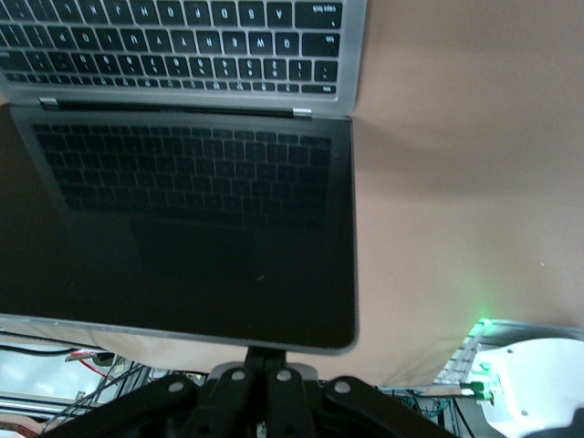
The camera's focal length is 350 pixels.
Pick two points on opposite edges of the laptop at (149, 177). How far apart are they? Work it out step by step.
True size ~ 19.9 cm
Endpoints: (36, 177), (352, 177)
Size in the image = 352 - 36 = 316 px
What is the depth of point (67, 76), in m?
0.281
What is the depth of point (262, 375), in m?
0.126
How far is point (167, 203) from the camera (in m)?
0.201
